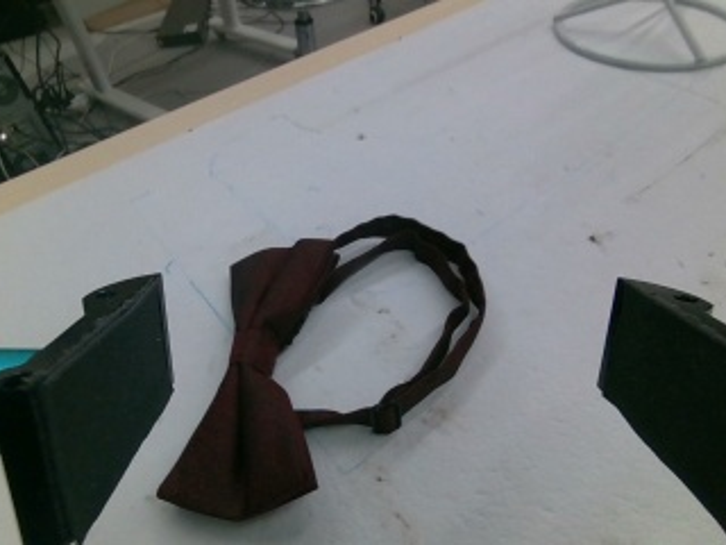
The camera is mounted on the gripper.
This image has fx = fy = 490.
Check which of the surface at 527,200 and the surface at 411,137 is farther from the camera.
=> the surface at 411,137
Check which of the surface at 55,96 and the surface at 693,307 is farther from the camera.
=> the surface at 55,96
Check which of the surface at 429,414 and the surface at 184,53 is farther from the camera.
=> the surface at 184,53
